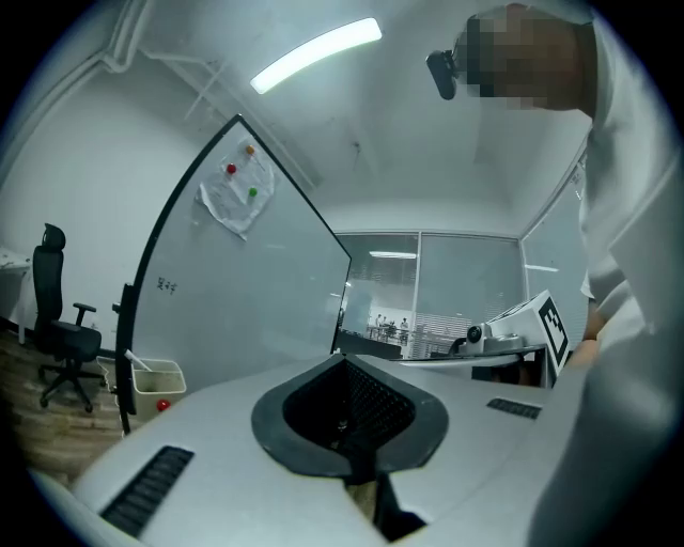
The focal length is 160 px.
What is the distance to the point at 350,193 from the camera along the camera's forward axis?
2524 millimetres

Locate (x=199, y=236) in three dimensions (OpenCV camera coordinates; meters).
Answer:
(-0.379, -0.104, 0.341)

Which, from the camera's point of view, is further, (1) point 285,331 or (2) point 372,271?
(2) point 372,271

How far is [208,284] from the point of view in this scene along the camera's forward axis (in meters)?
0.382

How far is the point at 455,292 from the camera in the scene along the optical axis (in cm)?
158.3

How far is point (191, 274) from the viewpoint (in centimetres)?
33.3

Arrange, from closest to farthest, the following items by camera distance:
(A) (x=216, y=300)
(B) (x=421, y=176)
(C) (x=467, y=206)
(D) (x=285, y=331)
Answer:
(A) (x=216, y=300), (D) (x=285, y=331), (C) (x=467, y=206), (B) (x=421, y=176)

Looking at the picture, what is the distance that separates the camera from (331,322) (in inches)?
45.93

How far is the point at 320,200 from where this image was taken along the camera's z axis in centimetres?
274.7

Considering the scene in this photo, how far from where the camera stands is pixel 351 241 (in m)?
2.272

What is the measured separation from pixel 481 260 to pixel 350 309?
1713mm

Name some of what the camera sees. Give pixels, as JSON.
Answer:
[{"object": "marker", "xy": [140, 363]}]

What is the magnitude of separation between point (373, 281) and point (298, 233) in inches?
56.13

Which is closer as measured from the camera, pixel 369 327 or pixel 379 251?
pixel 369 327

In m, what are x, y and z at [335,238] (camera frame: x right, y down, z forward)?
(-0.049, -0.254, 1.084)

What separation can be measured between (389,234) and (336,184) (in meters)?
1.497

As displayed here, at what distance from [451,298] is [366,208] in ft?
5.551

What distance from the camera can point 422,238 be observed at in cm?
188.2
